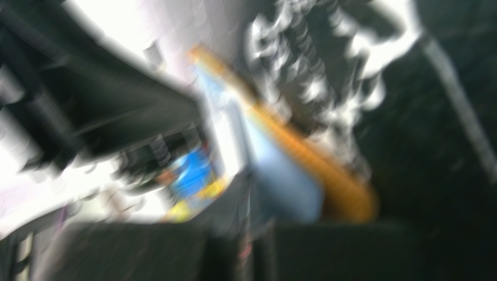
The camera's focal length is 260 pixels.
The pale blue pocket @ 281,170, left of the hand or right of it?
right
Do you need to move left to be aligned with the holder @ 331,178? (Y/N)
N
